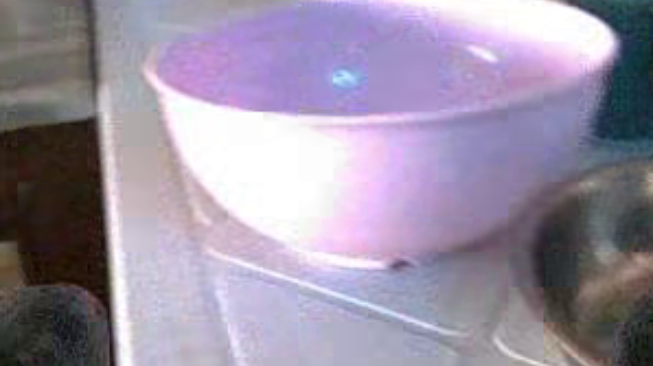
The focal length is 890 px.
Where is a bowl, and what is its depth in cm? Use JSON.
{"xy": [377, 128], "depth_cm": 22.0}
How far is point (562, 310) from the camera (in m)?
0.229
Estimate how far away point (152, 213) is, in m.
0.331
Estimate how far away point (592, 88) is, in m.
0.246
